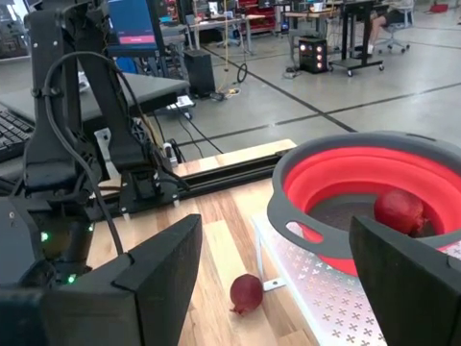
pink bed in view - False.
